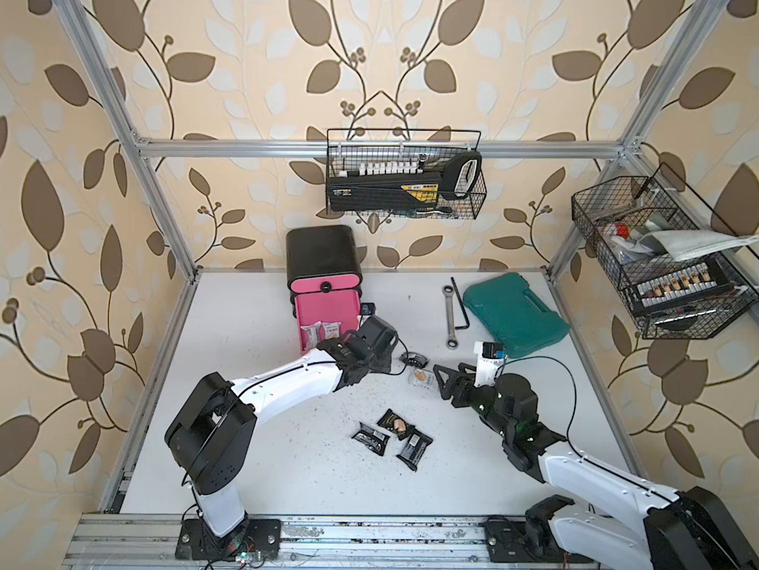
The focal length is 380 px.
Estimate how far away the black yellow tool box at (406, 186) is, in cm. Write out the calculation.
True size ≈ 10.8 cm
Edges: (403, 161), (409, 210)
Size in pixels = √((409 − 403)² + (210 − 161)²) = 49 px
Depth = focal length × true size / size in pixels = 380 × 10.8 / 49 = 83.8 cm
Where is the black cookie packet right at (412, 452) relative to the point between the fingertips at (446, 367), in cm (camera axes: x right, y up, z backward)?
-7.8, -18.9, 0.1
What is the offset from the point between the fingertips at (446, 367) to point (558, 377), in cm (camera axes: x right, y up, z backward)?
17.3, 0.3, 14.0
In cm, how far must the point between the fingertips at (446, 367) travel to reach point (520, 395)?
22.6
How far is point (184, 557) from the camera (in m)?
0.732
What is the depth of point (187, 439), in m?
0.485
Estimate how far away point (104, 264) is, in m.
0.838
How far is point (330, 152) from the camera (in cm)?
92.2
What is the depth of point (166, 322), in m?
1.153
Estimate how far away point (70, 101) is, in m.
0.750
